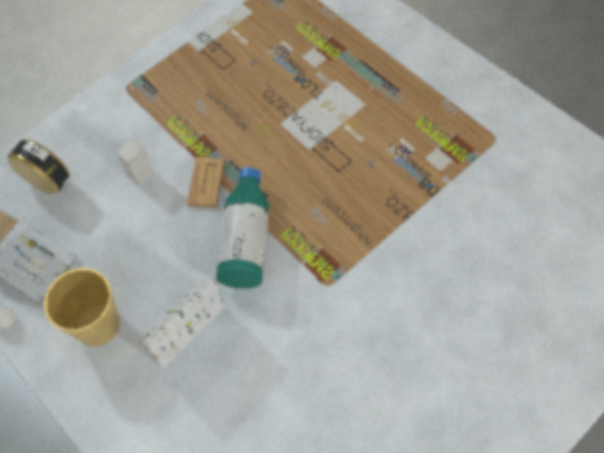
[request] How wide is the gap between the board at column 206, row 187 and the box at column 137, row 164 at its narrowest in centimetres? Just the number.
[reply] 5.7
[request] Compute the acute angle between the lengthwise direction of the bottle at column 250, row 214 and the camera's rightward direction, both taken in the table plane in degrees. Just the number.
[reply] 87
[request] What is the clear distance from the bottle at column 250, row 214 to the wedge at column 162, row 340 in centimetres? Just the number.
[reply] 1.4
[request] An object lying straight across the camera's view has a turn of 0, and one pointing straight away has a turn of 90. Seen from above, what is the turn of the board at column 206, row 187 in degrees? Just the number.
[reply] 84
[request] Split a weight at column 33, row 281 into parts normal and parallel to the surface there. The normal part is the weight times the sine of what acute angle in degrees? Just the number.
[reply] 75
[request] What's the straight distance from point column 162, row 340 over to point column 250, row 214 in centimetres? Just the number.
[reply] 19.9
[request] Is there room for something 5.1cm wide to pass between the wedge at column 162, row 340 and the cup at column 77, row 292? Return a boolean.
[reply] False
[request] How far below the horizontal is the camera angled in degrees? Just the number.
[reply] 62
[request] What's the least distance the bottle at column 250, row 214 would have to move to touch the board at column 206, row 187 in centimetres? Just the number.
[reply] 2.3
